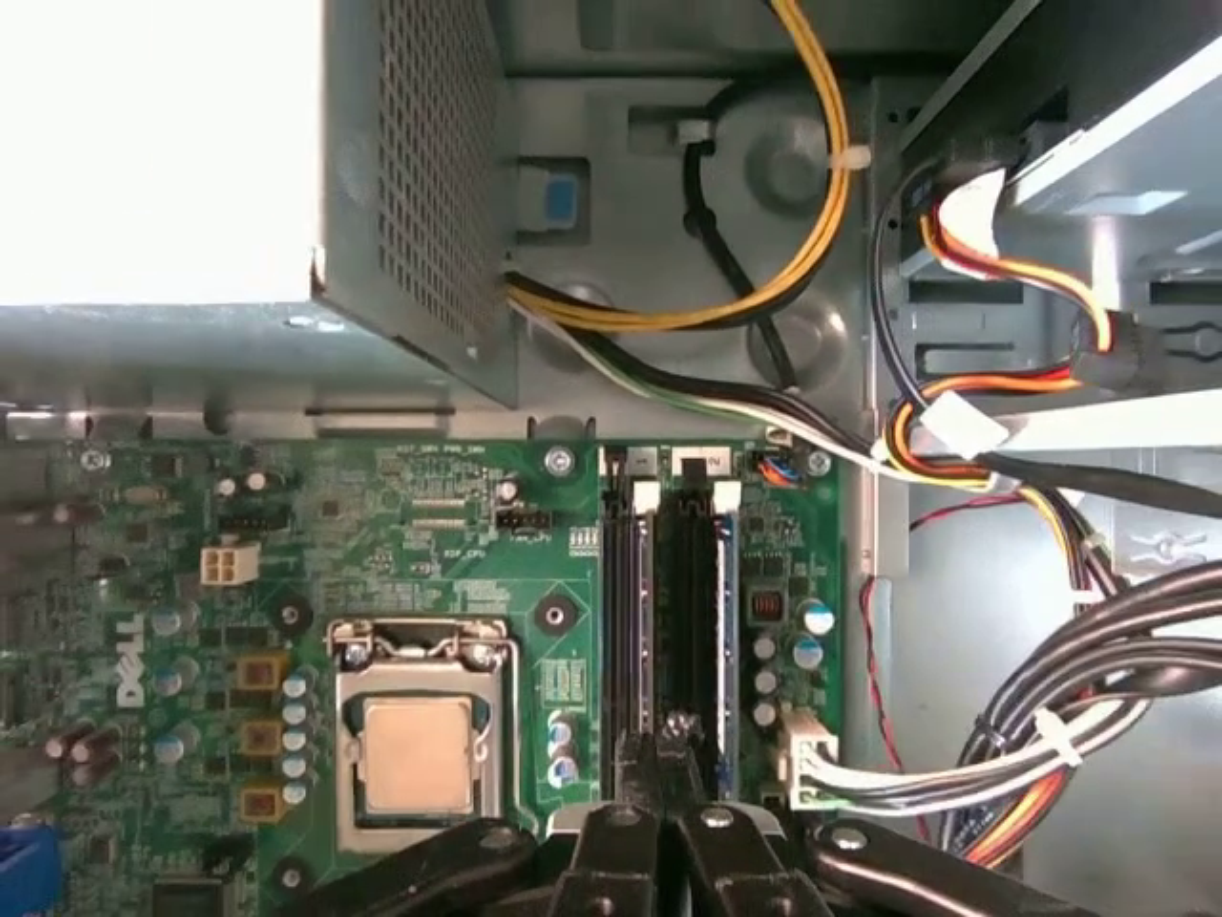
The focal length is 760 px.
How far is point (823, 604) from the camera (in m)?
0.211
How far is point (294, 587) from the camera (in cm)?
21.2
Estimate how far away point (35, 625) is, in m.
0.213
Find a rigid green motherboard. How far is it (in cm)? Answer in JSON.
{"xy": [298, 658], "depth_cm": 21.1}
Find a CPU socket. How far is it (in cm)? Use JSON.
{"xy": [422, 682], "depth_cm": 20.7}
